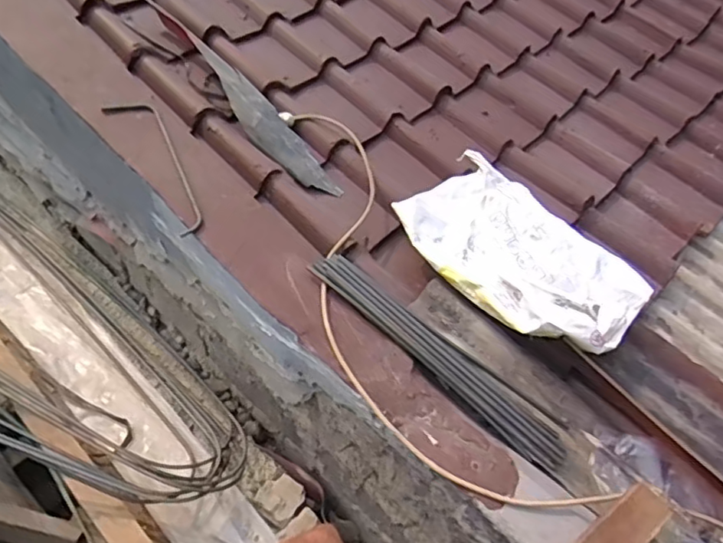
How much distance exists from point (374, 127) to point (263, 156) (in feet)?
0.998

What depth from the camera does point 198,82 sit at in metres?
1.379

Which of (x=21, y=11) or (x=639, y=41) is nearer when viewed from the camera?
(x=21, y=11)

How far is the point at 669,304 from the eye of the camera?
50.65 inches

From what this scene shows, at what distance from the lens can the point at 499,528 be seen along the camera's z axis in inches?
34.10

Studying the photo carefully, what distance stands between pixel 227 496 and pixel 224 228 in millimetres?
614

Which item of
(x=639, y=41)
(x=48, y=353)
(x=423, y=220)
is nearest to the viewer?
(x=423, y=220)

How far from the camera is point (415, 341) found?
1023mm

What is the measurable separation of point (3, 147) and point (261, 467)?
50.51 inches

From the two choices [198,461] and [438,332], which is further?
[198,461]

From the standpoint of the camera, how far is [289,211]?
1196 millimetres

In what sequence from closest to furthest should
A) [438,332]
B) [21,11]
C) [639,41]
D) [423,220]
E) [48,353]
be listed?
[438,332], [423,220], [21,11], [48,353], [639,41]

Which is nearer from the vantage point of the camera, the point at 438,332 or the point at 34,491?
the point at 438,332

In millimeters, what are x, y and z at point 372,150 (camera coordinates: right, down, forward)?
(26, -286, 1381)

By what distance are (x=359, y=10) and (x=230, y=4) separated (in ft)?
1.192

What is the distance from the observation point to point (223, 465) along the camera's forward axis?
132.2 cm

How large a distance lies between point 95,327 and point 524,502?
120.3 centimetres

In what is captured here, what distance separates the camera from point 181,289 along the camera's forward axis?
1.304m

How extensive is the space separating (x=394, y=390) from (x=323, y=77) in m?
0.862

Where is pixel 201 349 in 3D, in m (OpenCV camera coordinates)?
(-0.425, 0.207, 1.549)

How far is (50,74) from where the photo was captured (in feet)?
3.923

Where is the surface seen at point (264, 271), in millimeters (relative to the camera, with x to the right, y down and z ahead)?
(-172, 1, 1030)

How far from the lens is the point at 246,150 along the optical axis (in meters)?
1.250
